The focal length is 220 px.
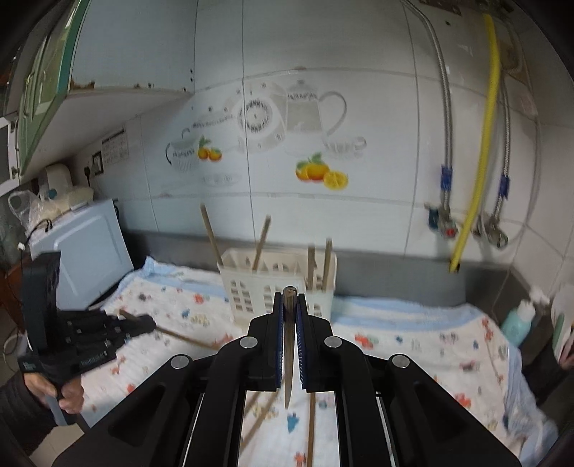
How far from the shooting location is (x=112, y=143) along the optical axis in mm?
498

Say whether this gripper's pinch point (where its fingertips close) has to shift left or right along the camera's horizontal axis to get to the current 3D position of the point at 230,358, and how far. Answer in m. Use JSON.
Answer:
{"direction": "left", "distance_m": 0.021}

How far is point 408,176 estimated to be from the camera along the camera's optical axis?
350 millimetres

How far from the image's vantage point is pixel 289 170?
0.412 m

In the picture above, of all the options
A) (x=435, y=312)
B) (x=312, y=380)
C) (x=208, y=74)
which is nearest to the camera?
(x=312, y=380)

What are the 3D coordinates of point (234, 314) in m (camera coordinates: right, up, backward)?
(-0.103, -0.138, -0.412)

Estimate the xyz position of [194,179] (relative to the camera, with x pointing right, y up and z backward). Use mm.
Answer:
(-217, 154, -478)

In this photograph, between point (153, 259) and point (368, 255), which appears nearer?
point (368, 255)

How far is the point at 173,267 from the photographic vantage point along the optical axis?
1.886 feet

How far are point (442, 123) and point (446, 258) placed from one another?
0.917 ft

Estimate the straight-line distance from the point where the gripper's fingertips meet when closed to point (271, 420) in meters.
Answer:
0.243

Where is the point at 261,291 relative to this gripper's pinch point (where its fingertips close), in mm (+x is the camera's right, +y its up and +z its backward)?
(-42, -40, -227)

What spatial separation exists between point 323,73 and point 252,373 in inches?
17.07

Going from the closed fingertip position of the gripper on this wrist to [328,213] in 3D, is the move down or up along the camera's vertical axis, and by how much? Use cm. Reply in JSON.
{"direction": "up", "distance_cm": 9.7}

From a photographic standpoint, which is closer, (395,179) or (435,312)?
(395,179)

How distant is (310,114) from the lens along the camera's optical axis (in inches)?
13.83

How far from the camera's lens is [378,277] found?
1.419 feet

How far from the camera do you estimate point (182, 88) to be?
0.339 meters

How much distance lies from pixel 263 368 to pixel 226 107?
0.466 m

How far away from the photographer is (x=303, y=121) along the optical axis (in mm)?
360

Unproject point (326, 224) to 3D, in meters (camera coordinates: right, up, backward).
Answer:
(0.081, 0.040, -0.441)

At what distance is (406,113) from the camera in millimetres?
298

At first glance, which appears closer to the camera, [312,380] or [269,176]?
[312,380]

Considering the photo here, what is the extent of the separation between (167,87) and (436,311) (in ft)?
2.433

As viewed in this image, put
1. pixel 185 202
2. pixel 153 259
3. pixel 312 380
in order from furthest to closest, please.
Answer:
pixel 153 259 → pixel 185 202 → pixel 312 380

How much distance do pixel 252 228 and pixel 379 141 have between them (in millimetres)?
325

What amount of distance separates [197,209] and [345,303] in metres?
0.412
